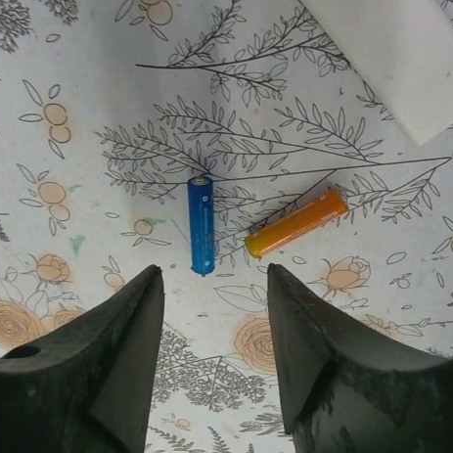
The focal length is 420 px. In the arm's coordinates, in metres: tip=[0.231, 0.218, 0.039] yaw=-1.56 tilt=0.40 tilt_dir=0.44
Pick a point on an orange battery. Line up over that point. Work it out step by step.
Orange battery: at (327, 207)
Where the gripper would land: (230, 225)
Error right in the image ~ 0.038 m
Error up in the image ~ 0.016 m
Image right, in the arm's axes = (cos(yaw), sin(yaw)) = (cos(-1.56), sin(-1.56)) = (0.011, -1.000)
Image up, in the arm's axes = (-sin(yaw), cos(yaw)) = (1.000, 0.011)
Move = error right * image right + error up * image up = 0.038 * (0.011, -1.000) + 0.016 * (1.000, 0.011) = (0.016, -0.038) m
New position = tip + move = (0.231, 0.218) + (0.016, -0.038) = (0.247, 0.180) m
Distance to move = sqrt(0.016**2 + (-0.038)**2) = 0.041 m
Lined up already (within 0.02 m)? 0.041 >= 0.02, so no
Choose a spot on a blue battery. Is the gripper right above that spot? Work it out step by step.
Blue battery: at (200, 184)
Where the gripper would land: (230, 225)
Error right in the image ~ -0.011 m
Error up in the image ~ 0.022 m
Image right, in the arm's axes = (cos(yaw), sin(yaw)) = (cos(-1.56), sin(-1.56)) = (0.011, -1.000)
Image up, in the arm's axes = (-sin(yaw), cos(yaw)) = (1.000, 0.011)
Move = error right * image right + error up * image up = -0.011 * (0.011, -1.000) + 0.022 * (1.000, 0.011) = (0.022, 0.011) m
New position = tip + move = (0.231, 0.218) + (0.022, 0.011) = (0.253, 0.229) m
Distance to move = sqrt(0.022**2 + 0.011**2) = 0.025 m
Lined up (within 0.02 m)? 0.025 >= 0.02, so no
